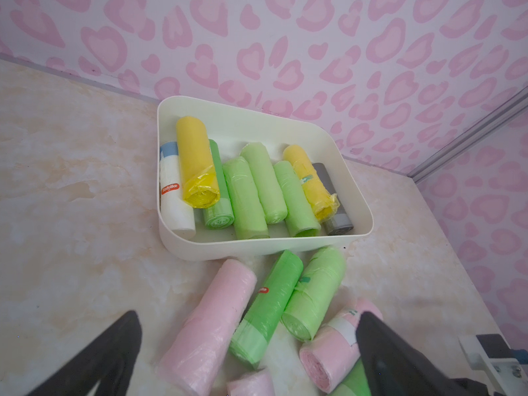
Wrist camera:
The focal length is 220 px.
> For alignment with the green roll at (258, 325), how should the TCP move across and up or down in its own frame (centimetres)? No need to be exact. Return JSON. Use signs: + is right and down.
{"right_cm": 1, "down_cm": 16}
> State the distance between the gripper fingertips and the storage box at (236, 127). Answer in centimetres. No need to be exact. Return JSON.
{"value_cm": 39}
> In its own camera frame, must the tool tip rise or drop to point straight at the pale pink roll at (192, 360)? Return JSON.
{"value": "down"}
> how far is the pale pink roll at (192, 360) off the gripper centerline, left or right (centimetres)? No need to be exact. Return JSON. Count right as positive.
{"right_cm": -5}
> Forward distance along the gripper's pointing direction, fingertips to the green roll at (258, 325) (centimetres)? No need to be exact. Return JSON.
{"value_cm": 11}
